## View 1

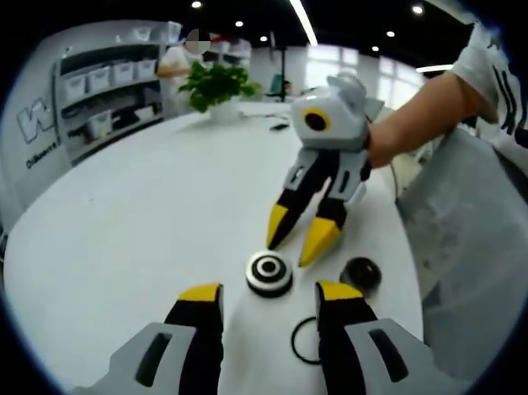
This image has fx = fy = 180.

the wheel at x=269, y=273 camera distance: 14.0 cm
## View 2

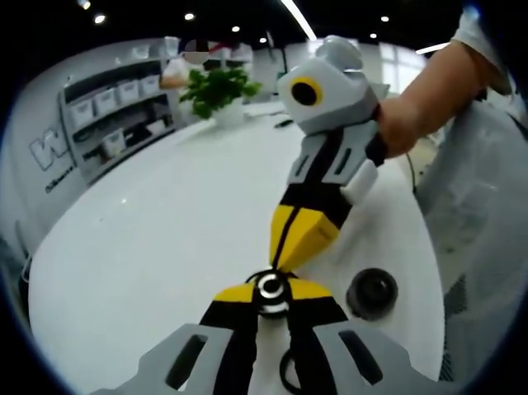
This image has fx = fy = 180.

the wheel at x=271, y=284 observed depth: 11.7 cm
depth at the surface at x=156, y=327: 10.4 cm
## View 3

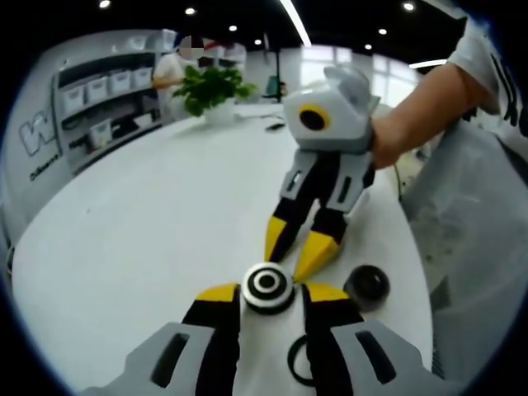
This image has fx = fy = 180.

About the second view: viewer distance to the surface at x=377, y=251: 14.5 cm
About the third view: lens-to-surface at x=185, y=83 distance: 55.8 cm
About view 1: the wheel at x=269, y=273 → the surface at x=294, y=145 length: 40.8 cm
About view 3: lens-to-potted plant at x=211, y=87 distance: 56.5 cm
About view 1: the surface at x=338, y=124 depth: 14.9 cm
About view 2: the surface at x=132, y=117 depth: 167.9 cm
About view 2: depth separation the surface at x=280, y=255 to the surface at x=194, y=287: 2.5 cm
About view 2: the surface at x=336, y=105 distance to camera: 11.3 cm
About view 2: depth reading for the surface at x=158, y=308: 12.1 cm
